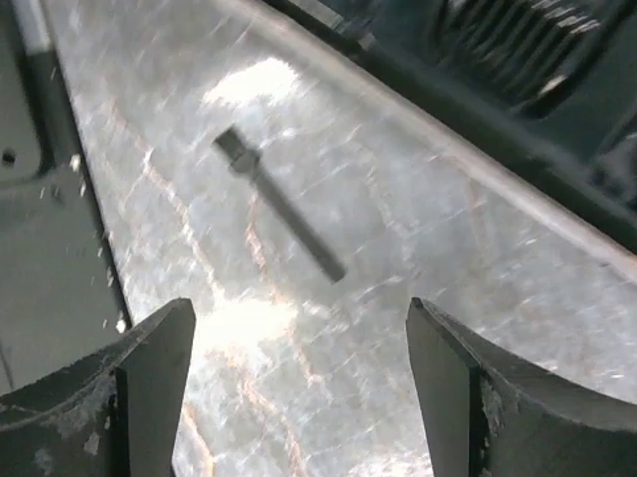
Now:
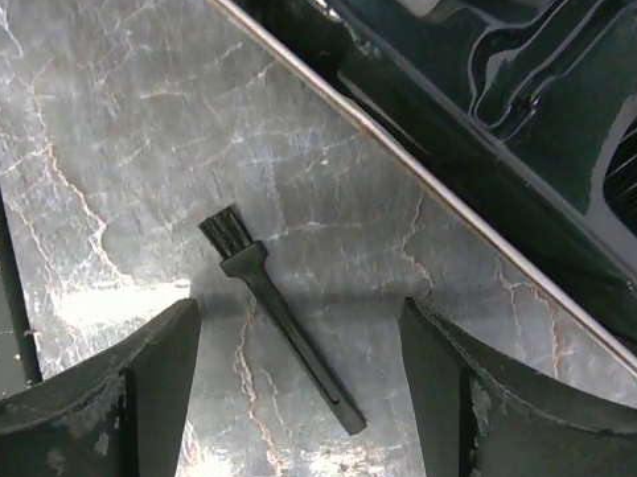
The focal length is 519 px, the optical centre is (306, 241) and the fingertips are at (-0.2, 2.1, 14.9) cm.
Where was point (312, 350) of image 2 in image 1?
[300, 224]
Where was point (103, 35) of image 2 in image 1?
[140, 25]
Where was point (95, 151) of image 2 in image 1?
[141, 100]
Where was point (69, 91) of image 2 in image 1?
[121, 64]
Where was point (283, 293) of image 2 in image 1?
[274, 184]
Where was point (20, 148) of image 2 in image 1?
[93, 103]
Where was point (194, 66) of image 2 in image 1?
[200, 37]
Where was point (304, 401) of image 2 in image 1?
[299, 261]
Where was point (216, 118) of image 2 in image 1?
[217, 68]
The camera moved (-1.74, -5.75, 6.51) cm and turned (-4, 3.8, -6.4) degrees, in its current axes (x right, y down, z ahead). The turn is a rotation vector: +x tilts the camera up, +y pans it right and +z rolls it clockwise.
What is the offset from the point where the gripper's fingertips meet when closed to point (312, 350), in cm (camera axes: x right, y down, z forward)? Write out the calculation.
In image 1: (300, 224)
Lens distortion: small
Corrected for the turn = (300, 224) rotated by (4, -3.8, 6.4) degrees = (269, 185)
Shift in y = 185 - 350 = -165 px
Pixels from centre = 185 - 241 = -56 px
Depth = (focal length * move down - pixels from centre * move ahead) / shift = (519 * (-5.75) - (-56) * 6.51) / (-165) = (-2984.25 - (-364.56)) / (-165) = -2619.69 / (-165) = 15.9 cm
Right of the camera = (x - centre x) * depth / focal length = (312 - 306) * 15.9 / 519 = 0.2 cm
Down from the camera = (y - centre y) * depth / focal length = (350 - 241) * 15.9 / 519 = 3.3 cm
Offset = (right, down, depth) - fingertips = (0.2, 3.3, 15.9) - (-0.2, 2.1, 14.9) = (0.4, 1.2, 1.0) cm
Is that point where the fingertips would close? maybe
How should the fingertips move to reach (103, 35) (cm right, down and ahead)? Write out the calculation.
In image 1: (140, 25)
Lens distortion: small
Corrected for the turn = (140, 25) rotated by (4, -3.8, 6.4) degrees = (124, -45)
Shift in y = -45 - 35 = -80 px
Pixels from centre = -45 - 241 = -286 px
Depth = (focal length * move down - pixels from centre * move ahead) / shift = (519 * (-5.75) - (-286) * 6.51) / (-80) = (-2984.25 - (-1861.86)) / (-80) = -1122.39 / (-80) = 14.0 cm
Right of the camera = (x - centre x) * depth / focal length = (103 - 306) * 14.0 / 519 = -5.5 cm
Down from the camera = (y - centre y) * depth / focal length = (35 - 241) * 14.0 / 519 = -5.6 cm
Offset = (right, down, depth) - fingertips = (-5.5, -5.6, 14.0) - (-0.2, 2.1, 14.9) = (-5.3, -7.7, -0.9) cm
Is that point where the fingertips would close? no
